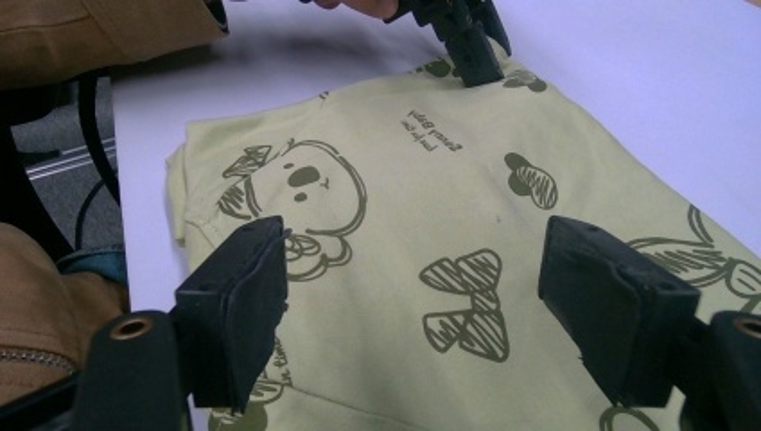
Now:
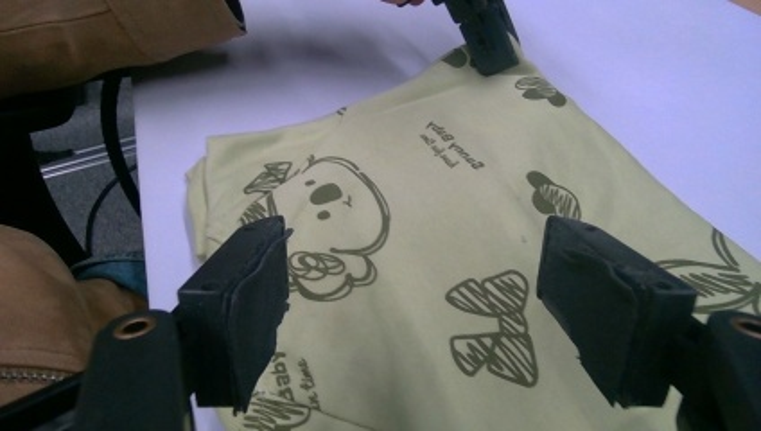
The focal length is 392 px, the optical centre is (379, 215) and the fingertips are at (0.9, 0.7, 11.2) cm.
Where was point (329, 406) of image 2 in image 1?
[301, 383]
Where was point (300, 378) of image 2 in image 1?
[273, 355]
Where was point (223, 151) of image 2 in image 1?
[203, 136]
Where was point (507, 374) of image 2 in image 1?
[478, 350]
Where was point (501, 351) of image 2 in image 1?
[473, 327]
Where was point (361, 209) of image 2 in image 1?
[338, 191]
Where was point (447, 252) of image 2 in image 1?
[423, 232]
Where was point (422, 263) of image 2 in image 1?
[397, 243]
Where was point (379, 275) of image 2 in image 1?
[354, 255]
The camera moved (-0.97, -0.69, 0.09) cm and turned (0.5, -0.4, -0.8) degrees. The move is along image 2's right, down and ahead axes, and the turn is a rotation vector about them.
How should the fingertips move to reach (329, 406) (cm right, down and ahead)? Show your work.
In image 1: (301, 383)
Lens distortion: small
Corrected for the turn = (301, 383) rotated by (-0.5, 0.4, 0.8) degrees = (301, 386)
Shift in x = 301 - 329 = -28 px
Pixels from centre = 301 - 379 = -78 px
Depth = (focal length × move right - pixels from centre × move ahead) / shift = (392 × (-0.97) - (-78) × 0.09) / (-28) = (-380.24 - (-7.02)) / (-28) = -373.22 / (-28) = 13.3 cm
Right of the camera = (x - centre x) × depth / focal length = (329 - 379) × 13.3 / 392 = -1.7 cm
Down from the camera = (y - centre y) × depth / focal length = (406 - 215) × 13.3 / 392 = 6.5 cm
Offset = (right, down, depth) - fingertips = (-1.7, 6.5, 13.3) - (0.9, 0.7, 11.2) = (-2.6, 5.8, 2.1) cm
Would the fingertips close on that exact spot? no
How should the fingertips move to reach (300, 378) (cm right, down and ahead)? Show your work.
In image 1: (273, 355)
Lens distortion: small
Corrected for the turn = (273, 355) rotated by (-0.5, 0.4, 0.8) degrees = (274, 357)
Shift in x = 274 - 300 = -26 px
Pixels from centre = 274 - 379 = -105 px
Depth = (focal length × move right - pixels from centre × move ahead) / shift = (392 × (-0.97) - (-105) × 0.09) / (-26) = (-380.24 - (-9.45)) / (-26) = -370.79 / (-26) = 14.3 cm
Right of the camera = (x - centre x) × depth / focal length = (300 - 379) × 14.3 / 392 = -2.9 cm
Down from the camera = (y - centre y) × depth / focal length = (378 - 215) × 14.3 / 392 = 5.9 cm
Offset = (right, down, depth) - fingertips = (-2.9, 5.9, 14.3) - (0.9, 0.7, 11.2) = (-3.8, 5.2, 3.1) cm
Would the fingertips close on that exact spot? no
